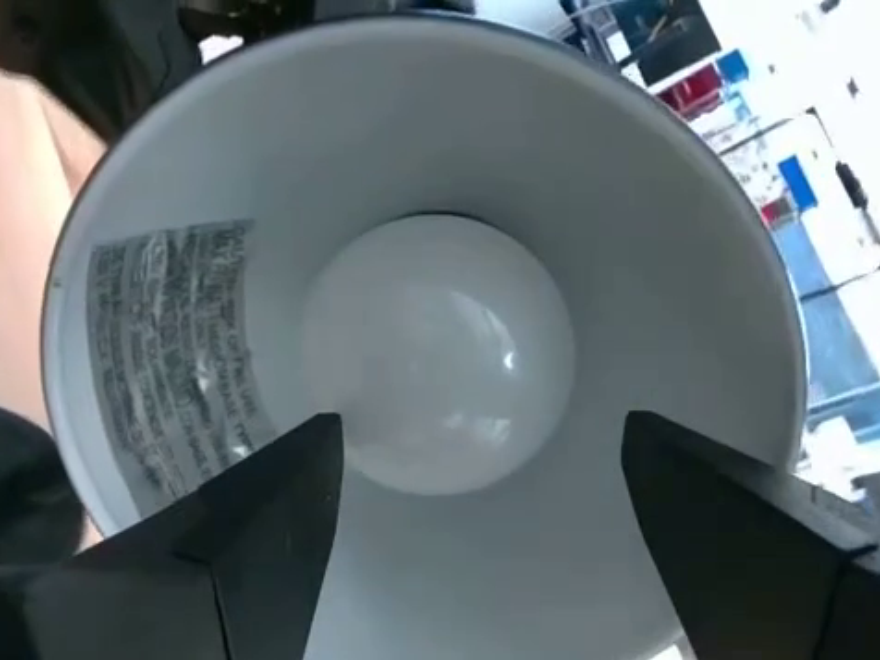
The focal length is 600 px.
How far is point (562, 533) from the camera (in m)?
0.134
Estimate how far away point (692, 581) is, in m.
0.084
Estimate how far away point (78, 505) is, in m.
0.353
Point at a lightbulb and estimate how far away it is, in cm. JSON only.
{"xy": [437, 355], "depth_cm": 13.7}
